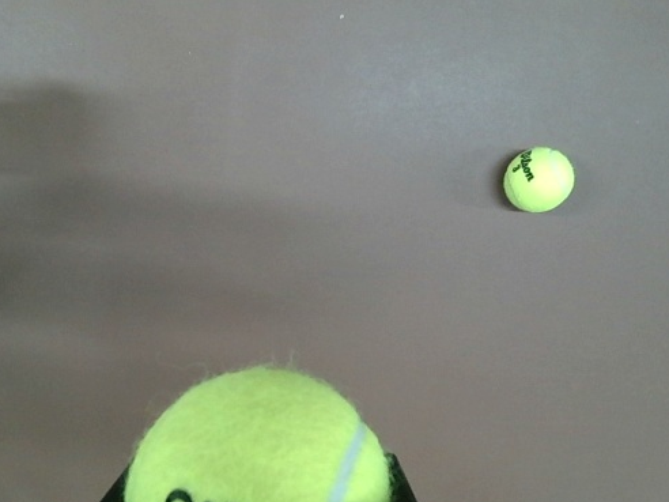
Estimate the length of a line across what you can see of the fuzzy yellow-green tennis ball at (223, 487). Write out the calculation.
Actual size ≈ 6.1 cm
Edges: (125, 487), (389, 487)
Apparent size = 389 − 125 = 264 px
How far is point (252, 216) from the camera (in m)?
0.616
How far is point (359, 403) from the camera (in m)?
0.665
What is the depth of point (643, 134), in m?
0.563
